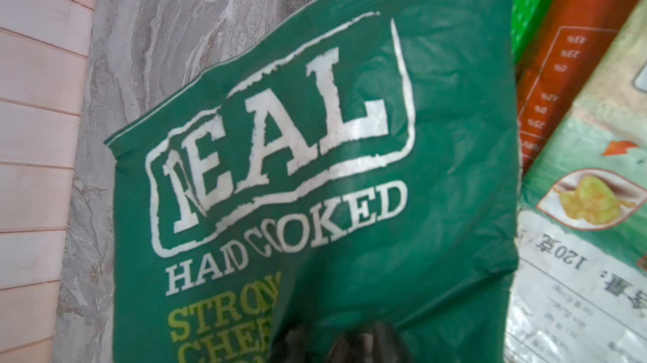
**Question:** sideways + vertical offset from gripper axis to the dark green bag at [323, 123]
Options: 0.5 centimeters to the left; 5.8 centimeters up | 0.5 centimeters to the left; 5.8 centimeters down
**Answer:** 0.5 centimeters to the left; 5.8 centimeters up

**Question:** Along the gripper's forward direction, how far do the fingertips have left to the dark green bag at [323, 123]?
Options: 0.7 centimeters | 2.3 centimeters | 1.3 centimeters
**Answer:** 2.3 centimeters

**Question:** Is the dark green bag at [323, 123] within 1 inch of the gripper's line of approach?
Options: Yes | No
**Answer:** No

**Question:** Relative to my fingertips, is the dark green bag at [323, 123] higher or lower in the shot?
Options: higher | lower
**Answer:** higher

